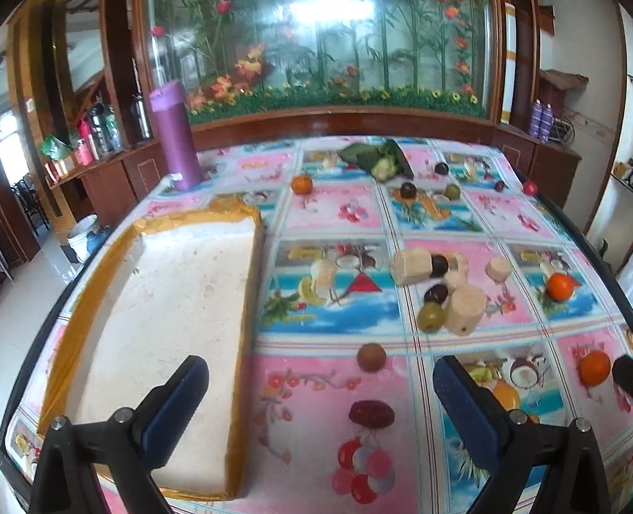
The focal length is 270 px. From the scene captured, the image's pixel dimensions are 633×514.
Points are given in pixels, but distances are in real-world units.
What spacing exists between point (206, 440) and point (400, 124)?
1330 millimetres

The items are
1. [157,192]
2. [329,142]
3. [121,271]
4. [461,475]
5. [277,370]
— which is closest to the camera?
[461,475]

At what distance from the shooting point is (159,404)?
0.065 metres

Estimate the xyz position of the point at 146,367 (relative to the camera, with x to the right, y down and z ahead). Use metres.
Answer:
(-0.151, 0.094, 0.190)

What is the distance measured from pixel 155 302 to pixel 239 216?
138 millimetres

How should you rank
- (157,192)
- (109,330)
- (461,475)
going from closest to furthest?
(461,475)
(109,330)
(157,192)

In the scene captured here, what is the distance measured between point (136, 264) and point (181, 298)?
108mm

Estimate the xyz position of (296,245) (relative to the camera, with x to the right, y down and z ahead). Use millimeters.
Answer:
(-22, -13, 305)

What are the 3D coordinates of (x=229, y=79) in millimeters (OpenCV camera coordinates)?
(-417, -869, 1063)

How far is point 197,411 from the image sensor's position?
0.162 m

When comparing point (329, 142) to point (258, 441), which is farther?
point (329, 142)

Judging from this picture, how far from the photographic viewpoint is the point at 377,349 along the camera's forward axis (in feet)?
0.613

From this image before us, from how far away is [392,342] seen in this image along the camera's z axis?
0.203m

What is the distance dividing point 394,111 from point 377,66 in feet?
0.856

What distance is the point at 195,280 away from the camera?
27.1cm

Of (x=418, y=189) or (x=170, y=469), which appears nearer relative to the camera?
(x=170, y=469)

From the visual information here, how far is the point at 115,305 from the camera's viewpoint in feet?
0.805

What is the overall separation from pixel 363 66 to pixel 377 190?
3.465 feet

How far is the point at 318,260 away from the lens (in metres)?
0.284

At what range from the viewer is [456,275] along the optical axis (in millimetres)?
231

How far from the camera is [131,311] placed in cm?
23.9

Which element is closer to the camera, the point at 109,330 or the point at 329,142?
the point at 109,330

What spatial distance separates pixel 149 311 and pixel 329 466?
8.90 inches
